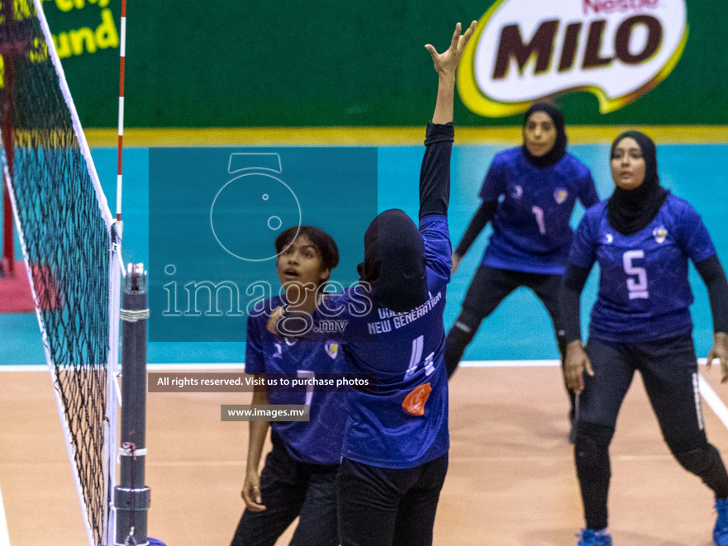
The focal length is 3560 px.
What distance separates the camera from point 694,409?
1832 centimetres

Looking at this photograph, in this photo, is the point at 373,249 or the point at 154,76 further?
the point at 154,76

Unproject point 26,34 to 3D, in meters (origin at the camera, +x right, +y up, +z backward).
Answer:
(-2.30, 1.63, -24.26)

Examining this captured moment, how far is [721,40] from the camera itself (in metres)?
41.6

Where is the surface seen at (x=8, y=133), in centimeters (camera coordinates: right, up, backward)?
(-257, 101, -2571)

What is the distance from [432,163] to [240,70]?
27369mm

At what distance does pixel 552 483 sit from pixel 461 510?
103cm

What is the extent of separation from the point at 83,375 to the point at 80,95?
78.1 feet

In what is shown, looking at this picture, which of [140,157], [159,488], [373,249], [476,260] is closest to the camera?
[373,249]

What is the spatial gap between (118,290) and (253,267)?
19.5m

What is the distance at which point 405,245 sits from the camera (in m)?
12.7

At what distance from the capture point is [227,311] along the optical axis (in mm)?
29979

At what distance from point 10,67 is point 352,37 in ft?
52.0

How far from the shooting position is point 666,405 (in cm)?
1838

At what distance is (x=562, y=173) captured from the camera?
860 inches

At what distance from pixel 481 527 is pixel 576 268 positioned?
178cm

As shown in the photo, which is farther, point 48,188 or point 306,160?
point 306,160

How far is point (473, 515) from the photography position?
785 inches

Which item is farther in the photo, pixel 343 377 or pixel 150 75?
pixel 150 75

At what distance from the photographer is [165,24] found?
1582 inches

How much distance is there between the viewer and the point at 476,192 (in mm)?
35330

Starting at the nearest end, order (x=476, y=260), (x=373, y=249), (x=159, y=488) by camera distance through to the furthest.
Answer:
(x=373, y=249)
(x=159, y=488)
(x=476, y=260)

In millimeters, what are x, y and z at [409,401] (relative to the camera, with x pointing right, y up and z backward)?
(167, -472, -13149)
